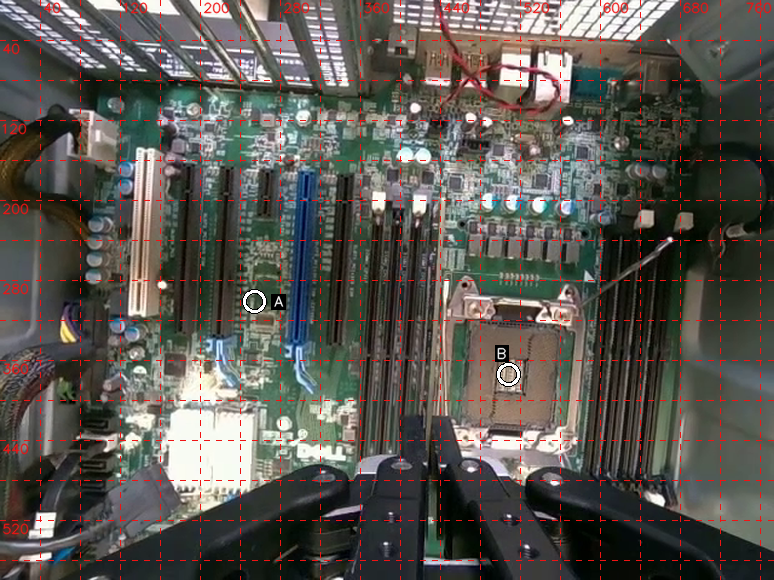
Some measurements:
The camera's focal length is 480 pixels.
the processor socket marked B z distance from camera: 26 cm
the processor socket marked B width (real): 5 cm
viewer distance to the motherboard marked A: 26 cm
